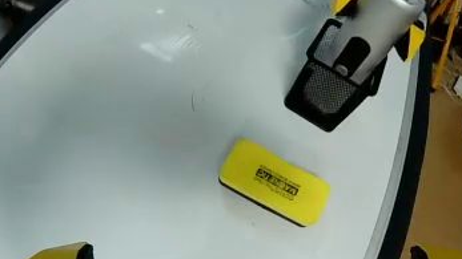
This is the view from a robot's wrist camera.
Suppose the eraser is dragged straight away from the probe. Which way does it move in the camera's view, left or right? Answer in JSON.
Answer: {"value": "left"}
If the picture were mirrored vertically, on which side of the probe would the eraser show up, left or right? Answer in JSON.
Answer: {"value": "left"}
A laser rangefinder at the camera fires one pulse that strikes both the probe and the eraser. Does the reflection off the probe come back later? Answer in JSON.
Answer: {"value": "no"}
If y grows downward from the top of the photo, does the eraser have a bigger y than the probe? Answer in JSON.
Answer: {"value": "yes"}
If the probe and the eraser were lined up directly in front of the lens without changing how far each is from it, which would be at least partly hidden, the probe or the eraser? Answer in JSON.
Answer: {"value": "the eraser"}
